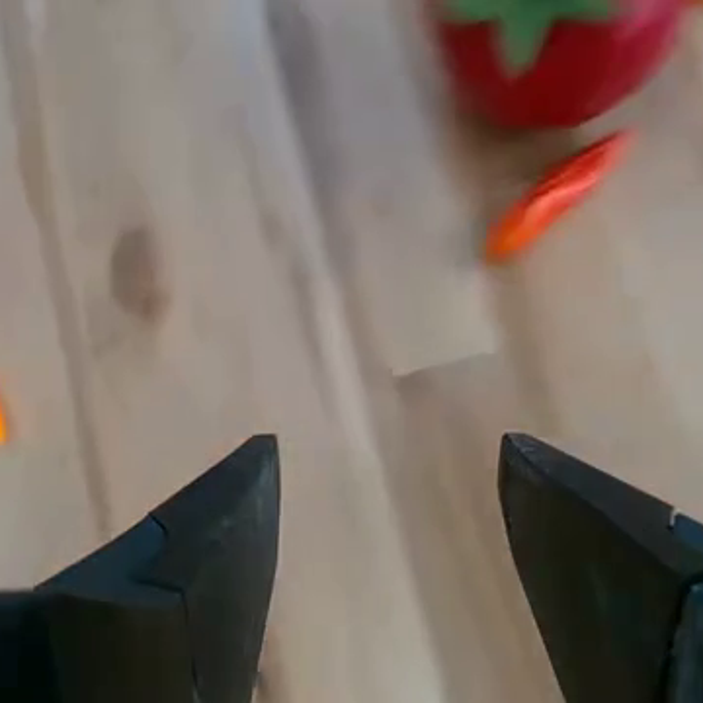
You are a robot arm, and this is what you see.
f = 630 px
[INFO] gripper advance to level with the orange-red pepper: 9.6 centimetres.
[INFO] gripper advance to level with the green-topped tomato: 7.2 centimetres.
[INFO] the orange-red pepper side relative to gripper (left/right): Right.
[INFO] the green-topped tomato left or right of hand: Right.
